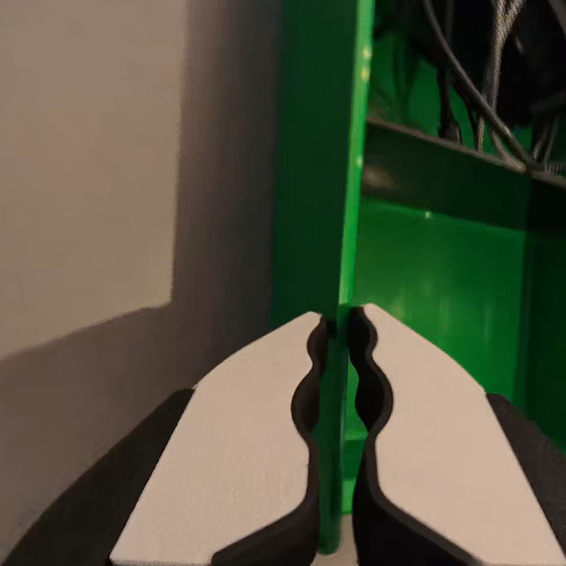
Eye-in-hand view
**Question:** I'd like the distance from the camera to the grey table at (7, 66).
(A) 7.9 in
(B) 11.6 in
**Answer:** (A) 7.9 in

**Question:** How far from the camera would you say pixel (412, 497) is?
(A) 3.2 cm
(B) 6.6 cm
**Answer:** (B) 6.6 cm

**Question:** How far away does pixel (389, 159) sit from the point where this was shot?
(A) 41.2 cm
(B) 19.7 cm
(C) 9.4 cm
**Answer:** (B) 19.7 cm

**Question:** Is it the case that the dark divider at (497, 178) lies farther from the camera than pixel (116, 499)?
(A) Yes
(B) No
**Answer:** (A) Yes

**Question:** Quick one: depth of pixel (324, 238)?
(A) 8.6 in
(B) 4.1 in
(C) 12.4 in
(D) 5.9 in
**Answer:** (D) 5.9 in

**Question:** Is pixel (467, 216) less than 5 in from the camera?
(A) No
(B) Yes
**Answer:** (A) No

